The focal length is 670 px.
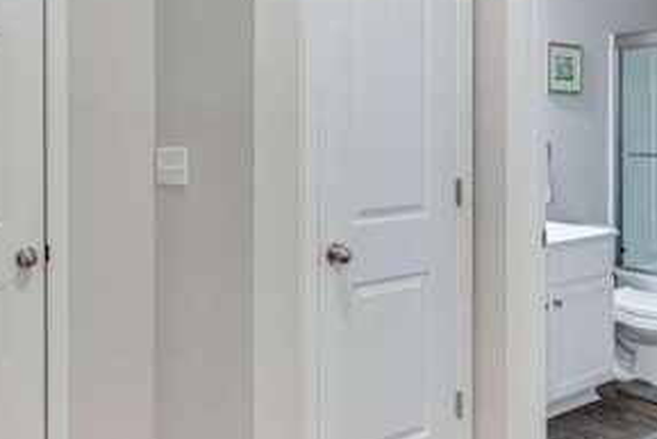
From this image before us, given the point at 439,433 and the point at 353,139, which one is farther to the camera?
the point at 439,433

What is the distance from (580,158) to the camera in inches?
156

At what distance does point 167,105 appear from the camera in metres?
2.33

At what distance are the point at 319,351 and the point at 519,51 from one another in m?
1.18

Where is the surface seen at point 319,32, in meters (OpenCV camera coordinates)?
(-0.03, -0.57, 1.98)

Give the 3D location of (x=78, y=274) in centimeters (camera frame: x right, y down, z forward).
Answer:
(-87, 18, 236)

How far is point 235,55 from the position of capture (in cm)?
194

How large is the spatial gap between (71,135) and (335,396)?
124cm

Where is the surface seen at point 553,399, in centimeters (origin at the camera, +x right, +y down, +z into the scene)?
(101, 79, 319)

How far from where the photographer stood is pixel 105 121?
2.33m

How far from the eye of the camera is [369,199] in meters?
2.17

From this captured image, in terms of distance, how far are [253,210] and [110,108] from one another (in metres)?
0.79

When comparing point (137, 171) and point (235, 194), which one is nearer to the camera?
point (235, 194)

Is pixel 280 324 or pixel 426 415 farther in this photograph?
pixel 426 415

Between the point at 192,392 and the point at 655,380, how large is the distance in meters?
2.52

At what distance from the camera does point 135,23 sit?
2335 mm

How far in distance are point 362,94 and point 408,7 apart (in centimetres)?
35

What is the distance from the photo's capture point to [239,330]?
2.03 metres

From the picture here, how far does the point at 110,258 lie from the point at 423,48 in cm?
133

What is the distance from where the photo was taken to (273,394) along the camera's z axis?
6.68ft

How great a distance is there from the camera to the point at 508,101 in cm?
228
